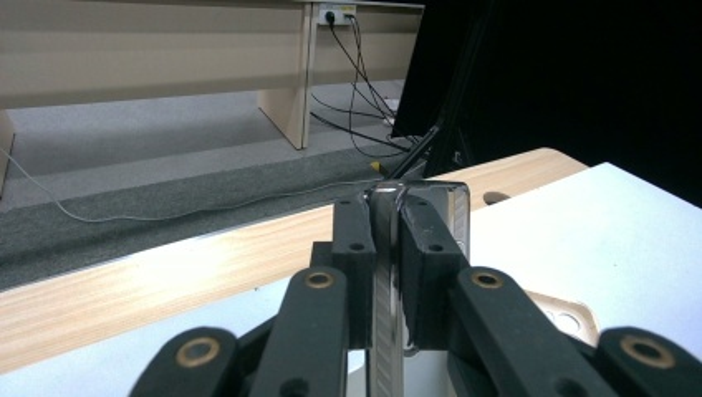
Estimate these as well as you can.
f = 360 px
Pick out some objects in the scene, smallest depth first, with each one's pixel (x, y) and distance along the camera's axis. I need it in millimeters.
1. beige plastic tray: [572, 318], 319 mm
2. white board: [605, 239], 419 mm
3. black monitor: [593, 81], 1067 mm

